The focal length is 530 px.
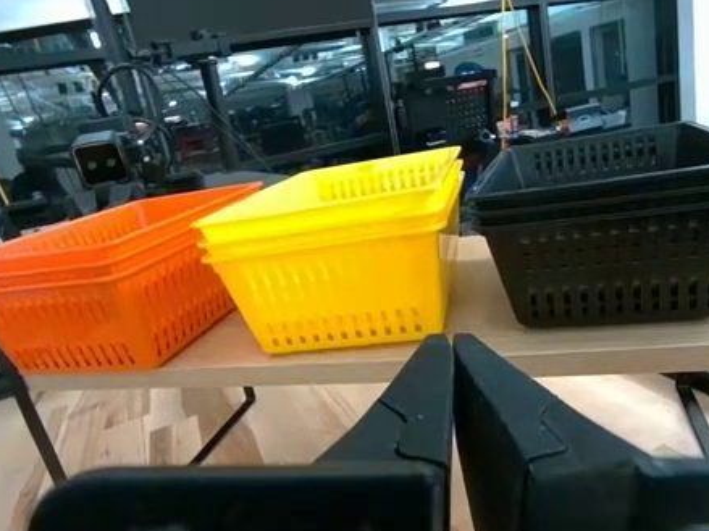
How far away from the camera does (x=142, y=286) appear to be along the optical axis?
0.264m

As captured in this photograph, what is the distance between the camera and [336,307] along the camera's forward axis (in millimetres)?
248

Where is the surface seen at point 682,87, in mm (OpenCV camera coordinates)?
(3028, -1644, 4523)

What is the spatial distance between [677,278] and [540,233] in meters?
0.057

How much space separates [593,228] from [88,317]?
0.779 ft

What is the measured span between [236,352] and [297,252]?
78 millimetres

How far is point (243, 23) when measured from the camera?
3.497m

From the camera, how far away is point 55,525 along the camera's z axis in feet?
0.122

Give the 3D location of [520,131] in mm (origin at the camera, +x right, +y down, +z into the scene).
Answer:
(1080, -867, 3287)

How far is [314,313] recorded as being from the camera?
253 mm

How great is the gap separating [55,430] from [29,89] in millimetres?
3072

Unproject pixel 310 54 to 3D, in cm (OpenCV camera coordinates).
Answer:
(-29.5, -148.7, 370.7)

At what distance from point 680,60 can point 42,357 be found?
5567 millimetres

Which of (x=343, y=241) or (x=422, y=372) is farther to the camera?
(x=343, y=241)

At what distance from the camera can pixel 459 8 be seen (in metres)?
3.795

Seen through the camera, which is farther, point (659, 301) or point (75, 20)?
point (75, 20)

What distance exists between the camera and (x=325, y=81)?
3.730 metres

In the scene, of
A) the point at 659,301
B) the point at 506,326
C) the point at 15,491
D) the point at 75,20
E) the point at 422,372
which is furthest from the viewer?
the point at 75,20

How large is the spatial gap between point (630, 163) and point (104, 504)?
34.0 cm

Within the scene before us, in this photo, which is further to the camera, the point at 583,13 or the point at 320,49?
the point at 583,13

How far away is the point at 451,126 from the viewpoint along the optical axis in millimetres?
2824

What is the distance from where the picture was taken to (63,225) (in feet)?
1.179

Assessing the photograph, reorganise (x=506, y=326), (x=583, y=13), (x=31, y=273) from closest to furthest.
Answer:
(x=506, y=326) → (x=31, y=273) → (x=583, y=13)
